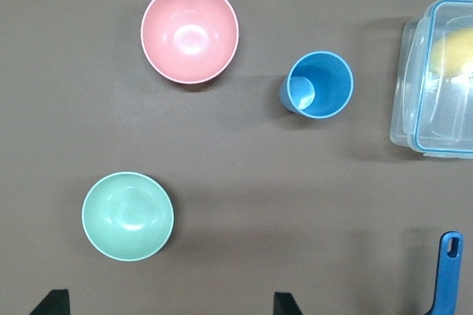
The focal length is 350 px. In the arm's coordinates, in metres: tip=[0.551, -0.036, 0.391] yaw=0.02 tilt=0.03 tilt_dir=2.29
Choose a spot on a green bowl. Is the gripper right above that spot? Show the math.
Green bowl: pixel (126, 209)
Going straight down, the gripper lands at: (192, 186)
Offset right in the picture ≈ -0.107 m
Offset up in the picture ≈ -0.037 m
Picture right, in the arm's axes = (cos(yaw), sin(yaw)) = (cos(0.02), sin(0.02)) = (1.000, 0.020)
Picture up, in the arm's axes = (-sin(yaw), cos(yaw)) = (-0.020, 1.000)
Move = offset right · picture right + offset up · picture up = -0.107 · (1.000, 0.020) + (-0.037) · (-0.020, 1.000) = (-0.106, -0.039) m
Target = tip + move = (0.551, -0.036) + (-0.106, -0.039) = (0.445, -0.075) m
Length of the move = √((-0.106)² + (-0.039)²) = 0.113 m
Lined up (within 0.02 m)? 0.113 ≥ 0.02, so no
